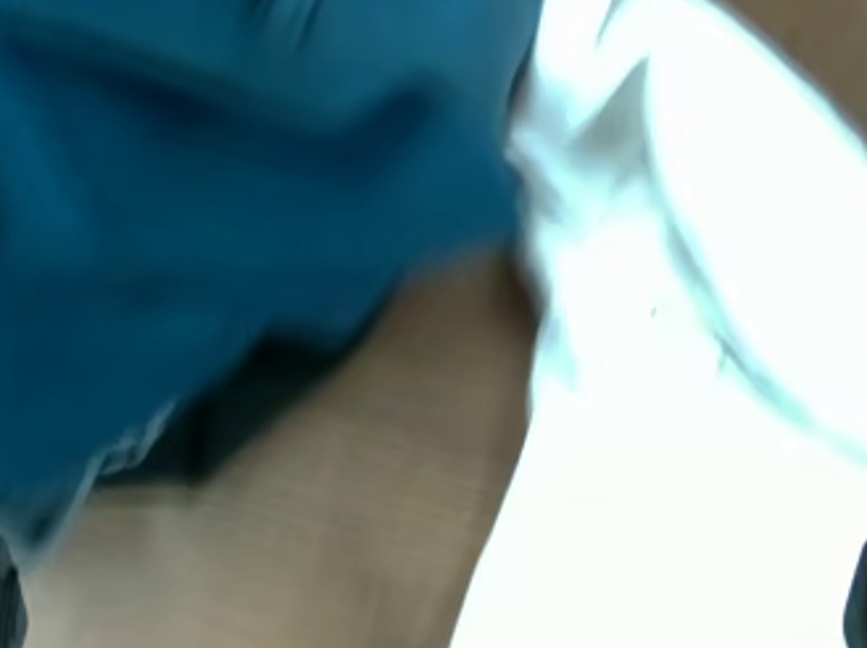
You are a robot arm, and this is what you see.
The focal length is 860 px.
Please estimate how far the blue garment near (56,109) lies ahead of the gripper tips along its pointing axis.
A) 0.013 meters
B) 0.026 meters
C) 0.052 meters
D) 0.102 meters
C
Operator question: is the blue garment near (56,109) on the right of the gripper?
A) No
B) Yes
A
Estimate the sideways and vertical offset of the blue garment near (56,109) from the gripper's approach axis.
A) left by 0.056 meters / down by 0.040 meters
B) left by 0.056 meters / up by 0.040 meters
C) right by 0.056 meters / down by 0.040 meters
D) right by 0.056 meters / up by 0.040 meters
B
